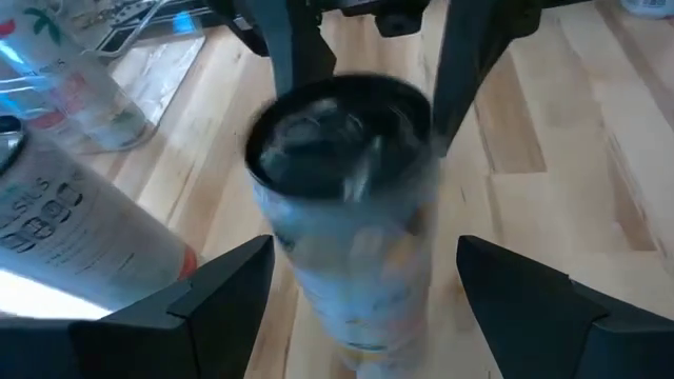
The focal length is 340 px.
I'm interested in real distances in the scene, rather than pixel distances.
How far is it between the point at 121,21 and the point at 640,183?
698mm

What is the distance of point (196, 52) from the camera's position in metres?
0.473

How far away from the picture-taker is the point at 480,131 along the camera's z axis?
0.284 metres

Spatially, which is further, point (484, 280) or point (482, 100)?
point (482, 100)

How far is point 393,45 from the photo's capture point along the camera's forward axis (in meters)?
0.382

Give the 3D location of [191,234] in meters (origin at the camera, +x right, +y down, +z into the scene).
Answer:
(-0.126, 0.036, 0.289)

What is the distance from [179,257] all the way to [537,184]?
24.9cm

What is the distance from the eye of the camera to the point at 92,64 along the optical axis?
327 mm

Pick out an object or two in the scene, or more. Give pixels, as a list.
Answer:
- can (342, 200)

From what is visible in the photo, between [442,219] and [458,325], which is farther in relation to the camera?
[442,219]

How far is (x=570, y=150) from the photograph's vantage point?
254 millimetres

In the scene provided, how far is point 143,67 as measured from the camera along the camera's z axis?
0.481 meters

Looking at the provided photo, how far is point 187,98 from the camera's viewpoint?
16.29 inches

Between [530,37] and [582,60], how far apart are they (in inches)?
2.26

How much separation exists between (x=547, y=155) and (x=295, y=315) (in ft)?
0.718

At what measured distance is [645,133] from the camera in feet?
0.815

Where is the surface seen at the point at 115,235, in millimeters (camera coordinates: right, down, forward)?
(-111, 21, 168)

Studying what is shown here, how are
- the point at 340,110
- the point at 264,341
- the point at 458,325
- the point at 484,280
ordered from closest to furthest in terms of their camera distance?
the point at 484,280 < the point at 340,110 < the point at 458,325 < the point at 264,341
